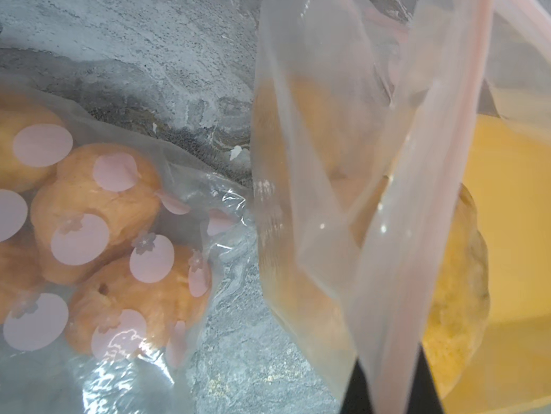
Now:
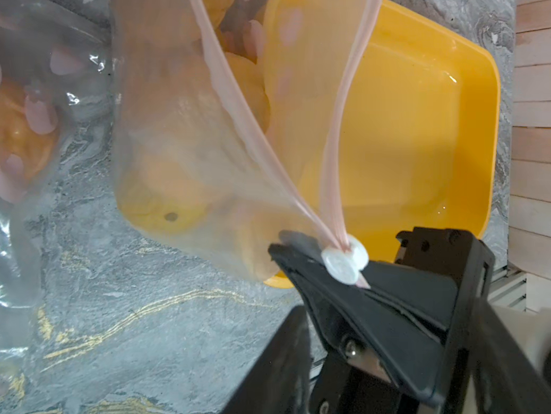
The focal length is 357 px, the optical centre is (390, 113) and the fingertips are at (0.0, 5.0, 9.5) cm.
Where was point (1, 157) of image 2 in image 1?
[171, 326]
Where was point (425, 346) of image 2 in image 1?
out of view
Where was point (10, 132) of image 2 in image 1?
[178, 302]
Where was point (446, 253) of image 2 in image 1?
out of view
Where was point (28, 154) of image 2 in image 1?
[189, 316]
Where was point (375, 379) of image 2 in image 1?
out of view
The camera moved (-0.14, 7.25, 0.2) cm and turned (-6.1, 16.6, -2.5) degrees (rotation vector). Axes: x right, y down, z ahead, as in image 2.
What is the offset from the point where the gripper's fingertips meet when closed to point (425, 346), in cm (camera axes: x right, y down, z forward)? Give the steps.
Same point in image 1: out of view, so can't triangulate
Depth by eye ≈ 14.7 cm
Right of the camera ≈ 1.5 cm
Down from the camera ≈ 9.0 cm
Offset = (right, down, depth) - fingertips = (1.5, 9.0, 14.7) - (0.0, 5.0, 9.5) = (1.5, 4.0, 5.2) cm
Between the fingers? no
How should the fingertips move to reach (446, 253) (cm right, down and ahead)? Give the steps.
Same point in image 1: out of view, so can't triangulate
Depth by eye ≈ 18.6 cm
Right of the camera ≈ 3.0 cm
Down from the camera ≈ 6.8 cm
Offset = (right, down, depth) - fingertips = (3.0, 6.8, 18.6) - (0.0, 5.0, 9.5) = (3.0, 1.8, 9.1) cm
Between the fingers? no
